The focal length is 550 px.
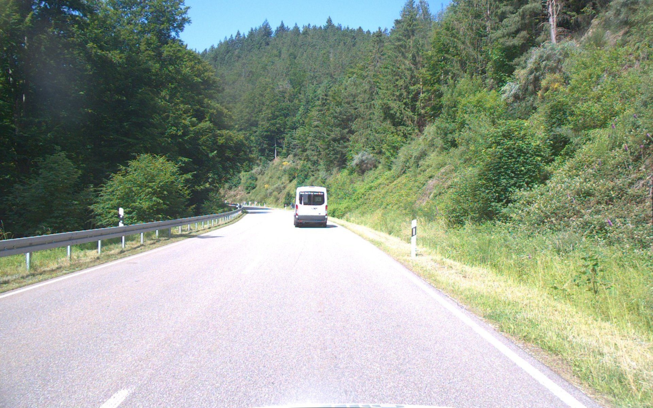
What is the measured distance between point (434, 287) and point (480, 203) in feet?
34.6

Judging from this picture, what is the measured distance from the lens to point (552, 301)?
898 cm

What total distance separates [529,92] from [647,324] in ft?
114

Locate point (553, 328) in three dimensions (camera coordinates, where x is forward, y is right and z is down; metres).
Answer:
(6.38, 2.58, 1.42)

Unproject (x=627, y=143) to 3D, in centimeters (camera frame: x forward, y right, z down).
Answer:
(1610, 866, -160)

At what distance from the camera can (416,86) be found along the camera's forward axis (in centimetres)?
6601

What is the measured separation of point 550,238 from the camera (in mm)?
14627

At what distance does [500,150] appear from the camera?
2019 centimetres

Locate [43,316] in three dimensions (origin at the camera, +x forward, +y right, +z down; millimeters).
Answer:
(7404, -3895, 1491)

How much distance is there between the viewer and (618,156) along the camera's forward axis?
52.8 ft

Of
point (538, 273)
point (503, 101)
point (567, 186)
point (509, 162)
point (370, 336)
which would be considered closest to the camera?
point (370, 336)

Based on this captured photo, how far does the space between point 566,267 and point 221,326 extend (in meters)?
7.14

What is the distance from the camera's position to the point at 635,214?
44.8ft

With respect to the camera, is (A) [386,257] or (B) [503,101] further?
(B) [503,101]

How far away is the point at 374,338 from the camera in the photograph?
246 inches

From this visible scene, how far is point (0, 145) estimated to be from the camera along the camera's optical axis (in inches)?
1639

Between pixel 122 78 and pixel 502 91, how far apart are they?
35974 millimetres

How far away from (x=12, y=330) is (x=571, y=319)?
7134 mm

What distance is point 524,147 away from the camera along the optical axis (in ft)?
66.0

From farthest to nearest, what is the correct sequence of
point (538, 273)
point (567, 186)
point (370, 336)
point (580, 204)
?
point (567, 186), point (580, 204), point (538, 273), point (370, 336)

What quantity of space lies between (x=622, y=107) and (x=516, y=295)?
1349 centimetres

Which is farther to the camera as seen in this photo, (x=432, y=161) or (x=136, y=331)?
(x=432, y=161)

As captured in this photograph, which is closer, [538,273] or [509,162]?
[538,273]
